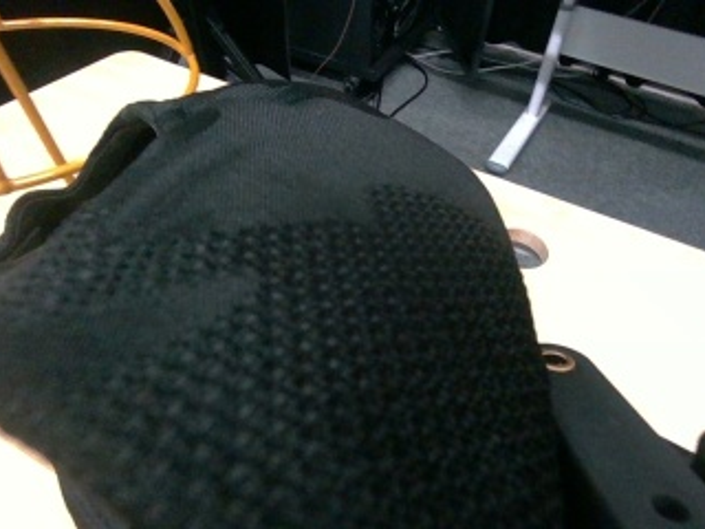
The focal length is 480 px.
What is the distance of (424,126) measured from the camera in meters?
1.624

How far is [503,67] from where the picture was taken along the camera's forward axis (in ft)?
6.013

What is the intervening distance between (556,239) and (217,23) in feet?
4.569

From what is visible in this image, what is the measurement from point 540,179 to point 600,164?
247 millimetres

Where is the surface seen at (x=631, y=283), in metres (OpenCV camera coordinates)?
(0.238, 0.016, 0.389)

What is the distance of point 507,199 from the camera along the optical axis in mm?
457

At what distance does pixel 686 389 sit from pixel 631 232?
16.1 cm

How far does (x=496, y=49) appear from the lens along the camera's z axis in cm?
192.7

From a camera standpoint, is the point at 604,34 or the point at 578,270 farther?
the point at 604,34

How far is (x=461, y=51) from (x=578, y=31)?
42.7 cm

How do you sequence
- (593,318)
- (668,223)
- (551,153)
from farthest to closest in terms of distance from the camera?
(551,153) > (668,223) > (593,318)

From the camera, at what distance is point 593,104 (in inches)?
69.35

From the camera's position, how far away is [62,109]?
1.768ft

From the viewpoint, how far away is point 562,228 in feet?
1.418

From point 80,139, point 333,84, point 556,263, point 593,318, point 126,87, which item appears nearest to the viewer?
point 593,318

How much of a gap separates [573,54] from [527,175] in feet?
1.379

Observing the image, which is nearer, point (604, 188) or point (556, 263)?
point (556, 263)

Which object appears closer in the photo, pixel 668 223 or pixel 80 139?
pixel 80 139

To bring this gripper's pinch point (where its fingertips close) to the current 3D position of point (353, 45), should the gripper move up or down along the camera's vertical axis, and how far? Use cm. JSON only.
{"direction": "up", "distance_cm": 73.1}

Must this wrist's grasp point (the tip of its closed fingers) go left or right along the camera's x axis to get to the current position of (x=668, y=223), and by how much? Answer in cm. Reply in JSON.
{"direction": "right", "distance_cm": 91.4}

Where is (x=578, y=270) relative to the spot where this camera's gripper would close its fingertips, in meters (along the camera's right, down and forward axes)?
(0.177, -0.002, 0.287)

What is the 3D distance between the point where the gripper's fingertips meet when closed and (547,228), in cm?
36.2

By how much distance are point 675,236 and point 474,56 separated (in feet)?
2.808

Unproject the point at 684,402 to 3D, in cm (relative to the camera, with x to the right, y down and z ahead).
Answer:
(23.3, 9.7, 31.7)

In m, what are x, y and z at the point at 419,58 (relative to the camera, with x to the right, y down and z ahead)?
(0.280, -0.850, 1.953)

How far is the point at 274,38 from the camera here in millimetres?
1603

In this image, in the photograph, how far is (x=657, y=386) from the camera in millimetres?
325
